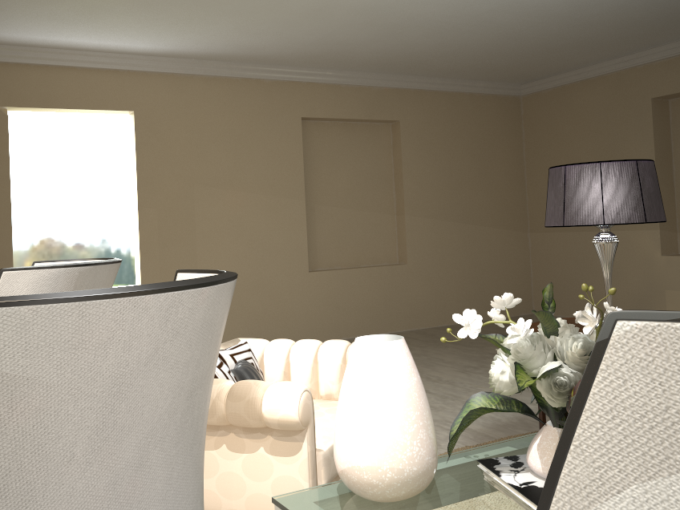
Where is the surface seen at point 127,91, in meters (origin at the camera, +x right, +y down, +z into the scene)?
(-1.62, -1.24, 5.29)

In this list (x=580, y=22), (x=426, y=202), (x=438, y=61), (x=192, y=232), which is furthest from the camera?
(x=426, y=202)

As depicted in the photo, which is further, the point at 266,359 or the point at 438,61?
the point at 438,61

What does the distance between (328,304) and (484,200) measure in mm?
2020

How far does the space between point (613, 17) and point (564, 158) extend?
2.08 m

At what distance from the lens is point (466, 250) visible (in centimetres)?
696

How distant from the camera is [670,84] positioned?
5.88m

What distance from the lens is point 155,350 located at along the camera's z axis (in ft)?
1.99

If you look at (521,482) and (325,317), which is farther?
(325,317)

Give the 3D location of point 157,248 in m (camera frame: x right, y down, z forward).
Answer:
(-1.41, -0.05, 5.43)

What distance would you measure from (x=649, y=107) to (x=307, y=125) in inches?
115

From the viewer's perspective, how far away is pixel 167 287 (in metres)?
0.59

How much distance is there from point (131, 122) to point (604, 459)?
549cm

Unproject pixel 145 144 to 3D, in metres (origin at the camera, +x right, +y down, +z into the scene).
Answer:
(-1.50, -0.85, 5.37)

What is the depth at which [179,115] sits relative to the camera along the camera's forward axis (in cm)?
550

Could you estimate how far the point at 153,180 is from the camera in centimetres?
541

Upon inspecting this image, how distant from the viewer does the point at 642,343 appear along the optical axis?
0.99 ft

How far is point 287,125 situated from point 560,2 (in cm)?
242

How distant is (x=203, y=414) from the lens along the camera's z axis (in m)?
0.73

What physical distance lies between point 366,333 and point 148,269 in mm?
2056

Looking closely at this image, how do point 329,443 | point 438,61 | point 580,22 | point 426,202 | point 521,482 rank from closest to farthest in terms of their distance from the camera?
point 521,482, point 329,443, point 580,22, point 438,61, point 426,202

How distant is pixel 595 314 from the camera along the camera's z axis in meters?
1.65

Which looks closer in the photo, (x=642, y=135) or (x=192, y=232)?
(x=192, y=232)
